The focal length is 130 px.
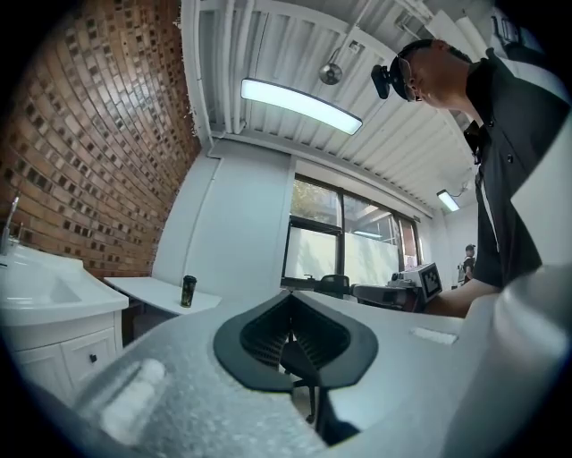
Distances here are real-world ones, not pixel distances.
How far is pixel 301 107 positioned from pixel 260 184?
37.17 inches

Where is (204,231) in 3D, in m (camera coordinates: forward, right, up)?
(1.276, -0.868, -0.051)

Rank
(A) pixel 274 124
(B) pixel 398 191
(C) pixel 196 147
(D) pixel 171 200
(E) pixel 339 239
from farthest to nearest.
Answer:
(B) pixel 398 191
(E) pixel 339 239
(A) pixel 274 124
(C) pixel 196 147
(D) pixel 171 200

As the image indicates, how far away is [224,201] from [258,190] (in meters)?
0.412

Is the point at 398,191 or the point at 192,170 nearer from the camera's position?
the point at 192,170

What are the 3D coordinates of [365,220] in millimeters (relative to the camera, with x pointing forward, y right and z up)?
(2281, 1419, 107)

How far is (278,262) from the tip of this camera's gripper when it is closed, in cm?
131.2

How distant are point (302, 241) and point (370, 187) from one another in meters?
1.550

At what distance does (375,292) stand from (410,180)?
304.7 centimetres

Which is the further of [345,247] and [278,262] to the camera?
[345,247]

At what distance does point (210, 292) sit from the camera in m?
1.127

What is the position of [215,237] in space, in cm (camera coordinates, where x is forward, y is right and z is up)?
(129.1, -73.8, -11.5)

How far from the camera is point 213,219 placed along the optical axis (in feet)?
4.373

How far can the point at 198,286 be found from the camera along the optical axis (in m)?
1.113

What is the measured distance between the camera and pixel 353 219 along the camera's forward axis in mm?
2199

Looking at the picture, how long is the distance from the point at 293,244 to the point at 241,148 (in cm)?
153.3

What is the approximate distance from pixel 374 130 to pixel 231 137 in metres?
1.953

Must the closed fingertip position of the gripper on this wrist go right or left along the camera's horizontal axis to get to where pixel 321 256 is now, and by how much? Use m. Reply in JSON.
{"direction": "right", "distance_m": 0.474}

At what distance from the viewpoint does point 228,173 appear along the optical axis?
4.997 feet

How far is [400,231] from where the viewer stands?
2477 millimetres

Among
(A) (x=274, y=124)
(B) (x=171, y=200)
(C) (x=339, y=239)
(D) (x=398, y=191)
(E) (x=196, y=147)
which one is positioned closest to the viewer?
(B) (x=171, y=200)

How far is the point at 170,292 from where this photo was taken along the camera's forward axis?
808mm

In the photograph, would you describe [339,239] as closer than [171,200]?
No

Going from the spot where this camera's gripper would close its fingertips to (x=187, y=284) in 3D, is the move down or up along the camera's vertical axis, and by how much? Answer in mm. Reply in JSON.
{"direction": "down", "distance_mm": 299}

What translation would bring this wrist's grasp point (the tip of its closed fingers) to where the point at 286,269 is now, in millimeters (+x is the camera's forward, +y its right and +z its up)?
(1589, -24, -508)

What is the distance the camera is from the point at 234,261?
1273 mm

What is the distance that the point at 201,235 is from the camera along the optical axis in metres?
1.256
